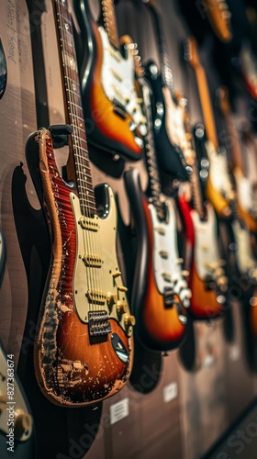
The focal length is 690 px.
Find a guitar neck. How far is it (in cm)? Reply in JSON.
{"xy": [152, 155], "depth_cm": 228.6}
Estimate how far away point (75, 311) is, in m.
1.66
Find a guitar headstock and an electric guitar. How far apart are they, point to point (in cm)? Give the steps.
Guitar headstock: pixel (134, 53), depth ≈ 229.7 cm
Electric guitar: pixel (161, 253), depth ≈ 214.1 cm
Offset across the image ≈ 66.9 cm
Depth offset = 229.7 - 214.1 = 15.6 cm
Straight-line distance = sqrt(offset across the image^2 + depth offset^2) = sqrt(66.9^2 + 15.6^2) = 68.7 cm
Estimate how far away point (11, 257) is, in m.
1.71
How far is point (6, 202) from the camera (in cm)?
171.8
